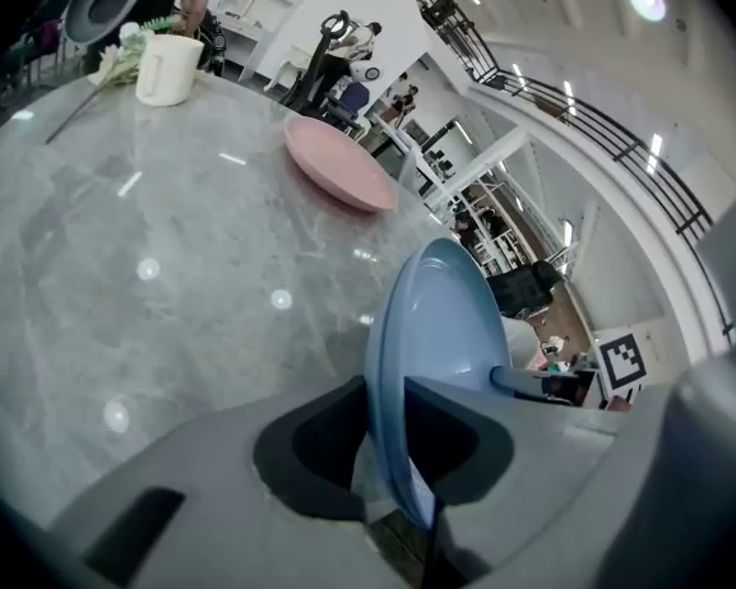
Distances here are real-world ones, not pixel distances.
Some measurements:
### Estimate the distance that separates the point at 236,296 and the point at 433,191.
411 centimetres

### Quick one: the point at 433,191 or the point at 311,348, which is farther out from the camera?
The point at 433,191

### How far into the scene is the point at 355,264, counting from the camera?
26 centimetres

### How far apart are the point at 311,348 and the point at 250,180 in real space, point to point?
21 centimetres

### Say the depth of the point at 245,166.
20 centimetres

